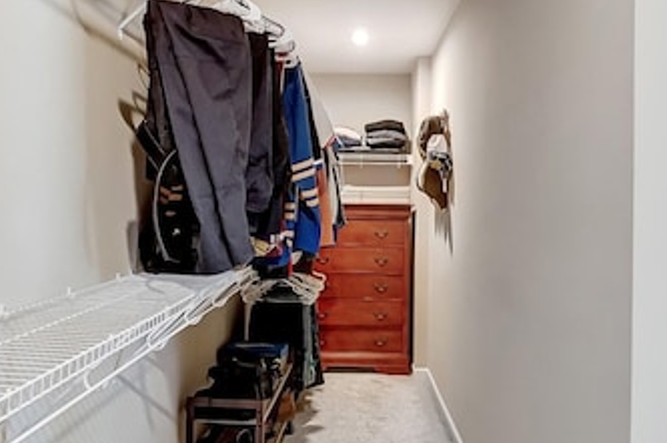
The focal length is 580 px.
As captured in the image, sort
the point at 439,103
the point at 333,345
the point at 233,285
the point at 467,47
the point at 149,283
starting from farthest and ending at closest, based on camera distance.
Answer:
1. the point at 333,345
2. the point at 439,103
3. the point at 467,47
4. the point at 233,285
5. the point at 149,283

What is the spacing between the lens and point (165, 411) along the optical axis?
2.26m

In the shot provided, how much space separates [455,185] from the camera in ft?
10.4

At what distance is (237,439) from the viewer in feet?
8.33

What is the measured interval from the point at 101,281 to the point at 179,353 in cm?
84

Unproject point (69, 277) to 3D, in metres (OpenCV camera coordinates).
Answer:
(-0.68, 0.15, 1.53)

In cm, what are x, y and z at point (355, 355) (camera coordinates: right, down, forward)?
(18, 102, 438)

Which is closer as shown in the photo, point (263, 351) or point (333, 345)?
point (263, 351)

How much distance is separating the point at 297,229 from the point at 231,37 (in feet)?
2.85

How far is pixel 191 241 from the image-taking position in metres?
1.85

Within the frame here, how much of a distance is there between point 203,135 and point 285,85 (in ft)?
2.37

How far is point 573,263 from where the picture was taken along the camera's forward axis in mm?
1469

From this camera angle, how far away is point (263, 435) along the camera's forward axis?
243 cm

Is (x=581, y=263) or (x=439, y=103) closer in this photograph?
(x=581, y=263)

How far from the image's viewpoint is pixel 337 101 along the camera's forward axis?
15.4ft

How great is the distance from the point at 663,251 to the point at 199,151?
1074mm

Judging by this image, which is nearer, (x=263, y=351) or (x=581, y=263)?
(x=581, y=263)

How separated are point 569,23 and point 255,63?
2.98 ft

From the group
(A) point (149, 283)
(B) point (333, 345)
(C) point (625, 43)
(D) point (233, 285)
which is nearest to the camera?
(C) point (625, 43)

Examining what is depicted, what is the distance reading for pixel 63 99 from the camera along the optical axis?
4.96ft

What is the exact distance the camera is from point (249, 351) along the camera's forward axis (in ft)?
9.90

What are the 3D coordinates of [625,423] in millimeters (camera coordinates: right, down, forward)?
(609, 419, 1169)

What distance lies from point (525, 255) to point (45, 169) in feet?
4.69
